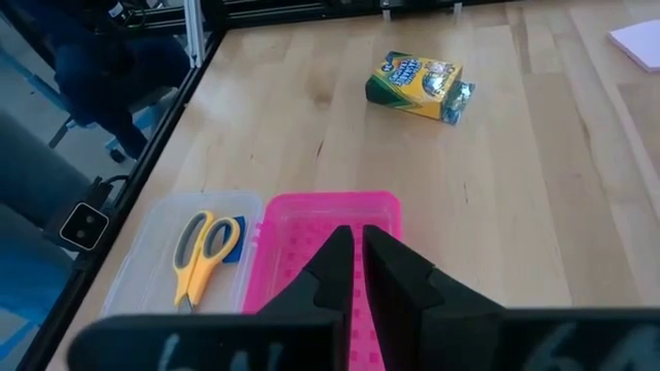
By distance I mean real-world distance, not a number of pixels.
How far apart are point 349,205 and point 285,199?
7.3cm

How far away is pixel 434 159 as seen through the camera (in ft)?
1.21

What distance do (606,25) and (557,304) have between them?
38.8cm

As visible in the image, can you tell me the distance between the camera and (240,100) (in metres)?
0.49

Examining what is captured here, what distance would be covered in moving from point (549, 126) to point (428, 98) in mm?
133

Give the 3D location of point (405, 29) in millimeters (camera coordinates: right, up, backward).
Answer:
(120, 238, -510)

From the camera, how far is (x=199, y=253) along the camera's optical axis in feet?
1.14

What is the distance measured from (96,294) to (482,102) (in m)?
0.49

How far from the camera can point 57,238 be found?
1.135 feet

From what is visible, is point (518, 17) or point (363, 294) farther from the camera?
point (518, 17)

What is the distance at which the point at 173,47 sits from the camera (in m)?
1.24

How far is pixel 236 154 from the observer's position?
1.421 ft

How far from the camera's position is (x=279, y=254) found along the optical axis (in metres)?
0.34

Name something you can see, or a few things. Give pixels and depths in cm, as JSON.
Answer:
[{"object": "small blue eraser", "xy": [234, 255], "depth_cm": 34.8}]

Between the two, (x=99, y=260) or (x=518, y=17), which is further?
(x=518, y=17)

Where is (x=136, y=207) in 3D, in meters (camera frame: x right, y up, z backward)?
(-0.241, -0.030, -0.417)

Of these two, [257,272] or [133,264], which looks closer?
[257,272]

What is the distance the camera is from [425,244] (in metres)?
0.32
